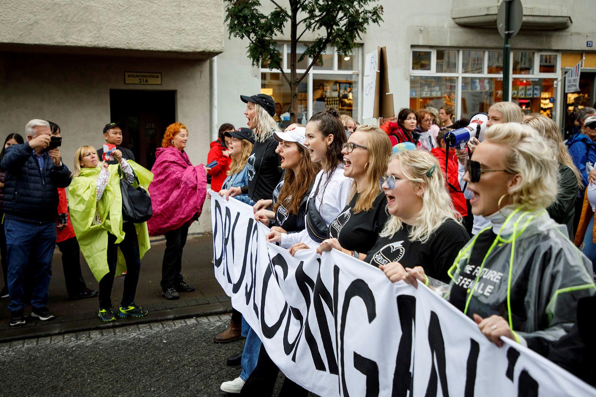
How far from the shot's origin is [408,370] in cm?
239

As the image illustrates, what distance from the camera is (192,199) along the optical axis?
671 centimetres

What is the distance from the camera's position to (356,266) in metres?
2.72

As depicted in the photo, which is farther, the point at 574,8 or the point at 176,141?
the point at 574,8

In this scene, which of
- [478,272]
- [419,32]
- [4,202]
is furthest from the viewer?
[419,32]

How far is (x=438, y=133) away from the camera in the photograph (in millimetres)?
8539

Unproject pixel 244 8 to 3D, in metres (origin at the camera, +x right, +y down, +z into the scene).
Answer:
(-0.81, -2.87, 8.24)

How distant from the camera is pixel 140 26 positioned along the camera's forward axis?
903 centimetres

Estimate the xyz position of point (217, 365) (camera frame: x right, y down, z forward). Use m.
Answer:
(-0.69, 1.43, 4.68)

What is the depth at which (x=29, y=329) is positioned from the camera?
5539mm

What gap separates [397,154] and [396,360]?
41.7 inches

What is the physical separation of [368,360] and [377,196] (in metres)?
0.99

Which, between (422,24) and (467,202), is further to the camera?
(422,24)

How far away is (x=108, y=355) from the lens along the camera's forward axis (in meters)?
4.95

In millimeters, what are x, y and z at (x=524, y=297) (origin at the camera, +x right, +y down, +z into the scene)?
(764, 333, 1839)

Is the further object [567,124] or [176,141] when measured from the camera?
[567,124]

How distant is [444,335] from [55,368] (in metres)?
3.82

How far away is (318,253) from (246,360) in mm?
1431

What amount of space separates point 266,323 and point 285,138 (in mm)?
1345

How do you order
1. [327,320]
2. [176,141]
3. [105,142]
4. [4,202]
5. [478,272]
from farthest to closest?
[105,142] > [176,141] > [4,202] > [327,320] > [478,272]

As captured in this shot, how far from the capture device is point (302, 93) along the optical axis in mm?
12492

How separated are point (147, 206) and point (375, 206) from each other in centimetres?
349

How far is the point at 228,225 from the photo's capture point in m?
4.97
